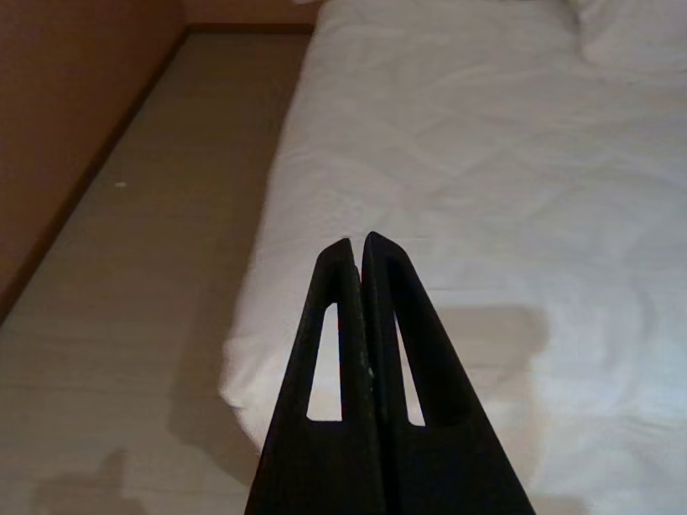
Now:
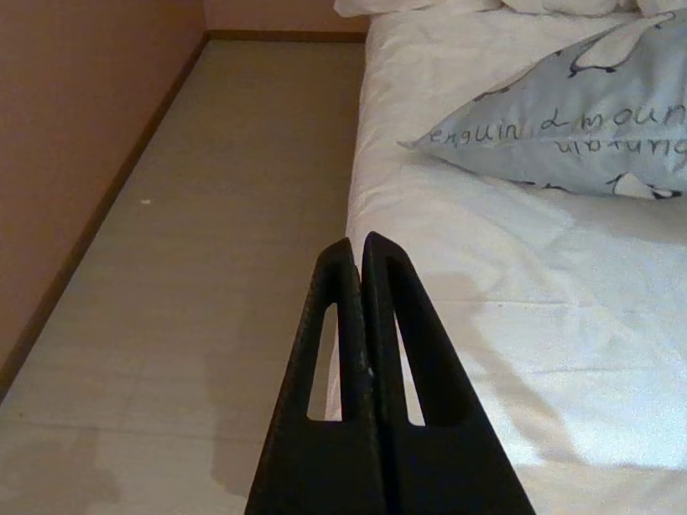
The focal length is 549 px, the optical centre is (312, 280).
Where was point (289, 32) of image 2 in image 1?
[267, 25]
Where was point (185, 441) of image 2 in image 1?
[146, 400]
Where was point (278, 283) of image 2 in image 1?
[240, 258]
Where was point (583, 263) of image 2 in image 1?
[458, 205]
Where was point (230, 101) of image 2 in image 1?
[206, 90]
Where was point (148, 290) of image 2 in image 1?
[119, 265]
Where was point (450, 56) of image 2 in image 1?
[381, 35]
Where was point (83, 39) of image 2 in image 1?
[56, 28]
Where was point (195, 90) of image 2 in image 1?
[173, 81]
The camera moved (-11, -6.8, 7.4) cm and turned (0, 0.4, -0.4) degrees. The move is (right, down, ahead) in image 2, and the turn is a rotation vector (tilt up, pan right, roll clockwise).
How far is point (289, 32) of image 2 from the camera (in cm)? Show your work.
Match in image 1: (267, 25)
Lens distortion: small
Without the rotation = (267, 25) rotated by (0, -0.4, 0.4) degrees = (265, 25)
Disparity in x = 265 − 289 = -24 px
Pixels from centre = 265 − 312 = -47 px
Depth = (focal length × move right − pixels from centre × move ahead) ÷ disparity = (549 × (-11) − (-47) × 7.4) ÷ (-24) = (-6039 − (-347.8)) ÷ (-24) = -5691.2 ÷ (-24) = 237.1 cm
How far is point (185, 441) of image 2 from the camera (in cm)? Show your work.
Match in image 1: (146, 400)
Lens distortion: small
Without the rotation = (146, 400) rotated by (0, -0.4, 0.4) degrees = (141, 399)
Disparity in x = 141 − 185 = -44 px
Pixels from centre = 141 − 312 = -171 px
Depth = (focal length × move right − pixels from centre × move ahead) ÷ disparity = (549 × (-11) − (-171) × 7.4) ÷ (-44) = (-6039 − (-1265.4)) ÷ (-44) = -4773.6 ÷ (-44) = 108.5 cm
